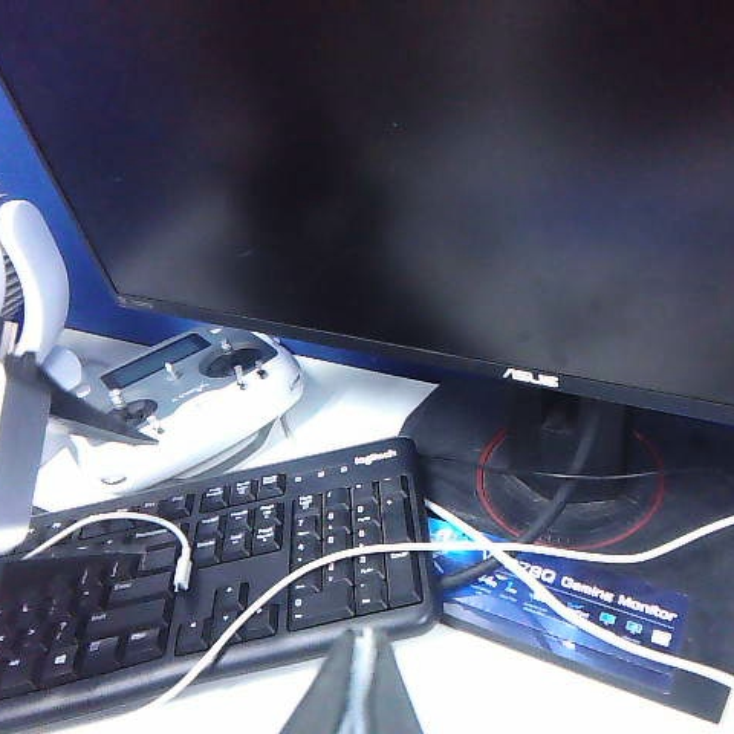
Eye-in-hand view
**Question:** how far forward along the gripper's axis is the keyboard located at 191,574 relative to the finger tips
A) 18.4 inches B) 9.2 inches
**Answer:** B) 9.2 inches

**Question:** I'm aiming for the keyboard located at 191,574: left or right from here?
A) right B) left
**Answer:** B) left

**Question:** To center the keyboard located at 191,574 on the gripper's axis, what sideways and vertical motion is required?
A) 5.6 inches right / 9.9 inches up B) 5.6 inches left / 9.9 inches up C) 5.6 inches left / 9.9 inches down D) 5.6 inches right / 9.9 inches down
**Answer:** C) 5.6 inches left / 9.9 inches down

